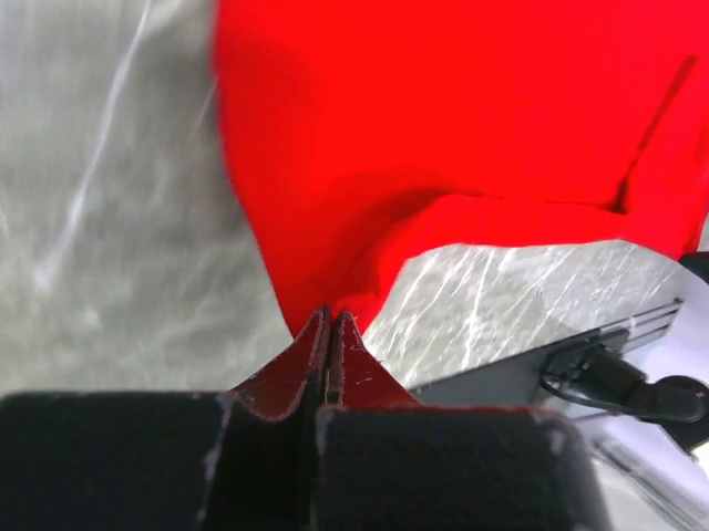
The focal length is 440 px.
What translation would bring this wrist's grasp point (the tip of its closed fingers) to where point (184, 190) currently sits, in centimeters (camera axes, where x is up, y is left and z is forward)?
(5.0, 6.4, 3.1)

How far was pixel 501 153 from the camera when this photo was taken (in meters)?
0.28

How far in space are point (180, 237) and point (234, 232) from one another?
0.02 meters

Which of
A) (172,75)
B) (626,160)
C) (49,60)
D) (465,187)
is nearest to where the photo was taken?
(49,60)

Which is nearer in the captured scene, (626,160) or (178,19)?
(178,19)

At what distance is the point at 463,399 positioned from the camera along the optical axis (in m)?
0.41

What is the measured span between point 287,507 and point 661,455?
878mm

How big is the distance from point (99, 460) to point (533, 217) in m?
0.34

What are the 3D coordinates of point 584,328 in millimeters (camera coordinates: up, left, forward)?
(-70, -272, 506)

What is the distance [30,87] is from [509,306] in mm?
354

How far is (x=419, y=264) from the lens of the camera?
286 millimetres

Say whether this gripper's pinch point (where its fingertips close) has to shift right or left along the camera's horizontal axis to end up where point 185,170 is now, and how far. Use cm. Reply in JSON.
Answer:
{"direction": "left", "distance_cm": 6.3}

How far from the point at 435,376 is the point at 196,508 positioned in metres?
0.35

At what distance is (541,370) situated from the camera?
0.48m

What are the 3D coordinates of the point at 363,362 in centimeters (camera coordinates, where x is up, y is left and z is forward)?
(-2.1, -0.2, 9.6)

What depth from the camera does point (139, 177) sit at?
6.62 inches

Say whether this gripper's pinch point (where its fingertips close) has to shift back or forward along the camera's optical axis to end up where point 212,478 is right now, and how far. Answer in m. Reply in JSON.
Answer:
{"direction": "back", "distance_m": 0.115}

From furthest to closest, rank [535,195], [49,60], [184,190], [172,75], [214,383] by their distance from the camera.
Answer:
1. [535,195]
2. [214,383]
3. [184,190]
4. [172,75]
5. [49,60]

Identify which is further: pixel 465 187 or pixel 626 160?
pixel 626 160

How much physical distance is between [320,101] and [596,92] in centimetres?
22.1

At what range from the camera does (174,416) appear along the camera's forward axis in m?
0.03

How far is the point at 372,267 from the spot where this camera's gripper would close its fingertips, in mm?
88

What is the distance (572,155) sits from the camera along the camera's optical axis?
319 millimetres

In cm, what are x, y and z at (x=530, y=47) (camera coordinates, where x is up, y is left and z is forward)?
(12.7, -10.2, 24.7)

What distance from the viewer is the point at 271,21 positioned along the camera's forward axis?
167mm

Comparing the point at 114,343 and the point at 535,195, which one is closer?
the point at 114,343

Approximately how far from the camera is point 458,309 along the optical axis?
1.103ft
